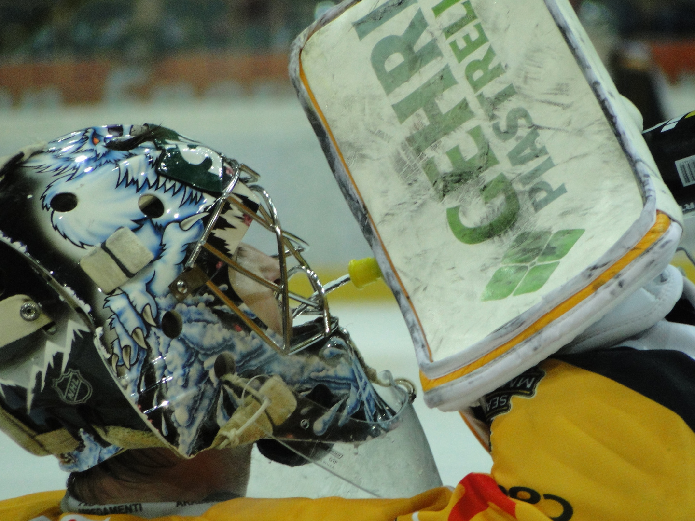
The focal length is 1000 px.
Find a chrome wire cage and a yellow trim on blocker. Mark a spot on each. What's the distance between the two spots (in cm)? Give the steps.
Chrome wire cage: at (282, 255), depth ~ 78.8 cm
Yellow trim on blocker: at (557, 309), depth ~ 64.6 cm
Difference in the image plane ~ 19.0 cm
Depth difference = 78.8 - 64.6 = 14.2 cm
Distance = sqrt(difference in the image plane**2 + depth difference**2) = sqrt(19.0**2 + 14.2**2) = 23.7 cm
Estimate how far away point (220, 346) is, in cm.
77.5
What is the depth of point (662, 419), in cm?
64.8
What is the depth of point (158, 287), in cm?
75.4
